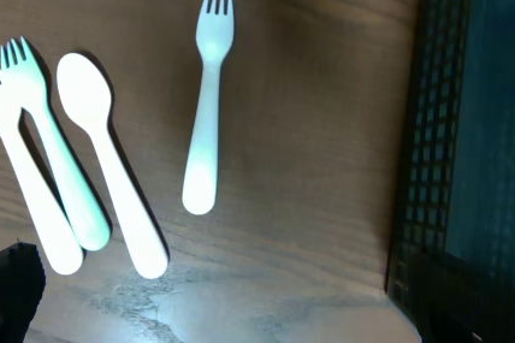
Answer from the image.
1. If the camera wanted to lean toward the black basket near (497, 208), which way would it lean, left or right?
right
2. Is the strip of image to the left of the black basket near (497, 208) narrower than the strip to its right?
no
